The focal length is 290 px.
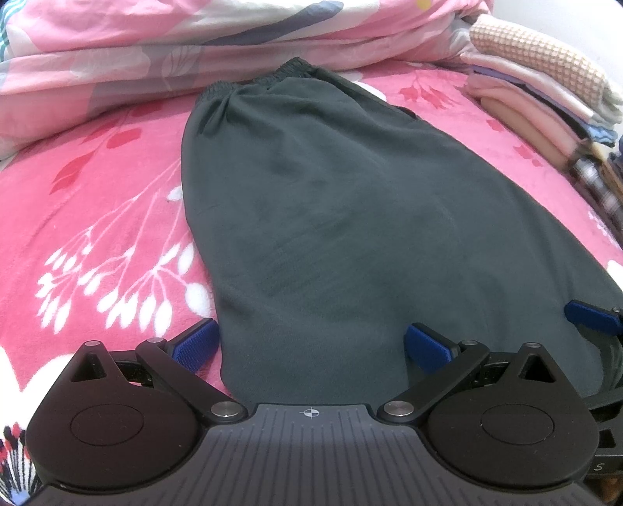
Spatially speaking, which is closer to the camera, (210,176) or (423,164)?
(210,176)

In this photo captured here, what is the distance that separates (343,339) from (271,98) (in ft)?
0.785

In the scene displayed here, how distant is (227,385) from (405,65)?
0.680 metres

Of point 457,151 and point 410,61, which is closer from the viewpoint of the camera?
point 457,151

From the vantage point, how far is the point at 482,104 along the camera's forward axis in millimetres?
466

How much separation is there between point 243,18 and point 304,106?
15.6 cm

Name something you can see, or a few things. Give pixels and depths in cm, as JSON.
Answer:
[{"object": "pink bedspread", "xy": [90, 202], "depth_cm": 20.0}, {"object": "dark grey garment", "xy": [312, 218], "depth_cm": 17.8}]

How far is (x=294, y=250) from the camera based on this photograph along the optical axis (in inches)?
6.47

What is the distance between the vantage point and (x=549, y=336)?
0.476 ft

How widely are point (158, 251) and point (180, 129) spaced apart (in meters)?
0.186

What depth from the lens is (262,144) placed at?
23.0cm

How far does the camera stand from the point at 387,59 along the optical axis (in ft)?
1.699

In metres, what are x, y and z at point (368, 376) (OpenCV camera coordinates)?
(0.026, 0.056, 0.126)

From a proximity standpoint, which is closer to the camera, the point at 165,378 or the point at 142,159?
the point at 165,378

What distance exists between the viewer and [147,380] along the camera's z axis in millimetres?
80

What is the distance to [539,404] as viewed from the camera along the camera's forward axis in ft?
0.165

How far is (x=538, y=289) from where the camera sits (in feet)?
0.551

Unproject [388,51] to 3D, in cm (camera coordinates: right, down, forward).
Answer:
(14.0, -38.0, 42.8)
